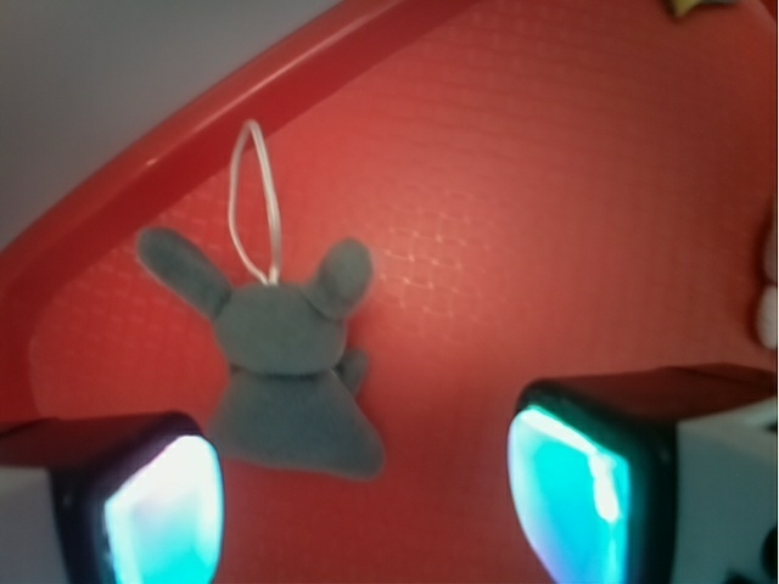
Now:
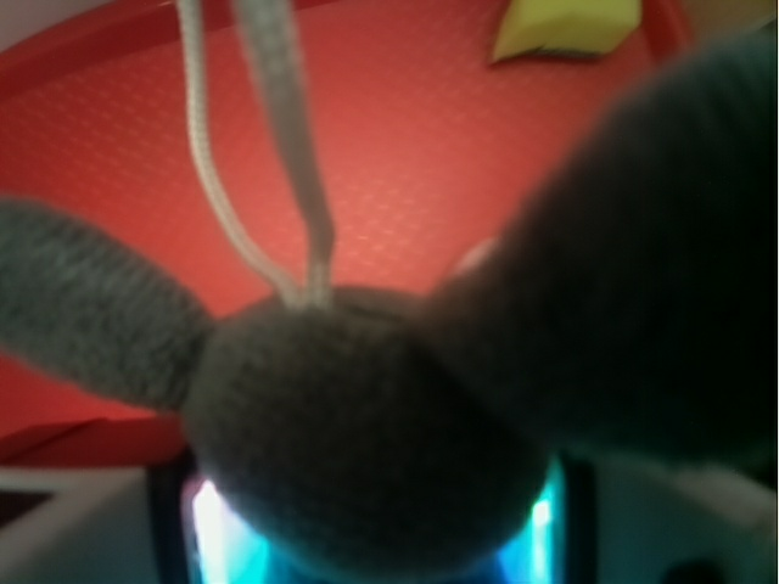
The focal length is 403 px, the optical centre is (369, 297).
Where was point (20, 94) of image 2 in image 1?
[146, 224]
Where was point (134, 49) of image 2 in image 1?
[288, 119]
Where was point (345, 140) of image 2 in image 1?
[593, 141]
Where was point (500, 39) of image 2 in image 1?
out of view
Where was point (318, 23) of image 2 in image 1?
[502, 18]
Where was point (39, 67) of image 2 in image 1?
[168, 180]
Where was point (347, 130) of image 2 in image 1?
[591, 129]
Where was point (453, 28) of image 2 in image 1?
out of view
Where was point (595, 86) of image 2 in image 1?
out of view
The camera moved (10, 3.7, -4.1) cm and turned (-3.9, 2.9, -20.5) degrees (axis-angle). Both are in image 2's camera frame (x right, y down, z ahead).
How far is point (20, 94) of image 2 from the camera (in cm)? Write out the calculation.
Match in image 1: (146, 224)
Lens distortion: too large to triangulate
Depth by eye: about 17.7 cm
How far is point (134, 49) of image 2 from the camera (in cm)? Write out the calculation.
Match in image 1: (288, 119)
Lens distortion: too large to triangulate
Depth by eye: about 17.6 cm
